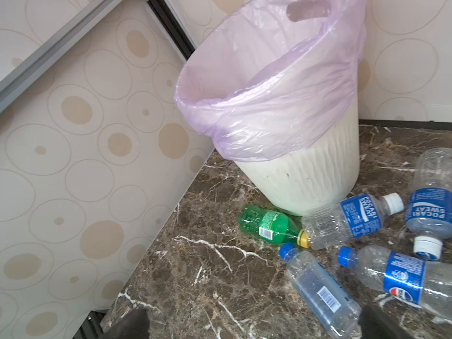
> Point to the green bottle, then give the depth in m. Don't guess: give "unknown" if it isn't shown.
<263, 227>, 0.43m
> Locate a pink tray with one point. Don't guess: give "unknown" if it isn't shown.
unknown
